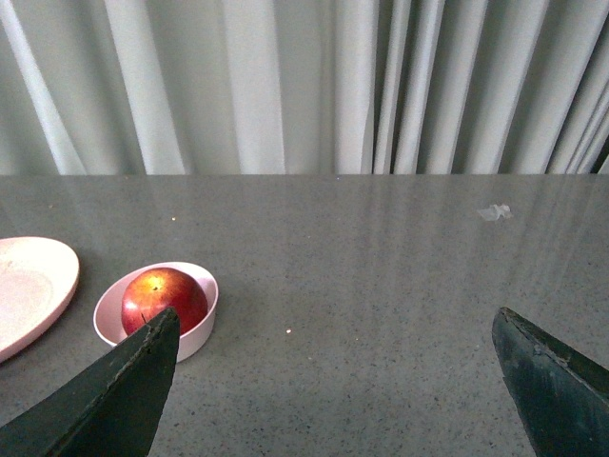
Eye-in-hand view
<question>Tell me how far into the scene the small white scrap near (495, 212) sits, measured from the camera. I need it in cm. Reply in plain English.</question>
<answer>Measured from the camera, the small white scrap near (495, 212) is 60.4 cm away.</answer>
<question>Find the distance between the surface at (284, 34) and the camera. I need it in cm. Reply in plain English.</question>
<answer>The depth of the surface at (284, 34) is 58.4 cm.</answer>
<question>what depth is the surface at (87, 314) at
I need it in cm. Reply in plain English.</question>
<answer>The surface at (87, 314) is at a depth of 42.1 cm.</answer>
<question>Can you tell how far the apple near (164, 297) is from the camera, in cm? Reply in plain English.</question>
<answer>Relative to the camera, the apple near (164, 297) sits at a depth of 34.0 cm.</answer>
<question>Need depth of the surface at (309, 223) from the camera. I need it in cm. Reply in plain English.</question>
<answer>From the lens, the surface at (309, 223) is about 57.8 cm away.</answer>
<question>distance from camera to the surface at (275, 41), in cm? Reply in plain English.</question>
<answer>Looking through the camera, the surface at (275, 41) is about 58.6 cm away.</answer>
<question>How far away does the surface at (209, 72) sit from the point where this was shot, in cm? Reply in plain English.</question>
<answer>Seen from the camera, the surface at (209, 72) lies at a depth of 64.4 cm.</answer>
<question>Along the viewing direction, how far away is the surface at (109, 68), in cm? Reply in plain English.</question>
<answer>Along the camera's viewing axis, the surface at (109, 68) is 64.8 cm out.</answer>
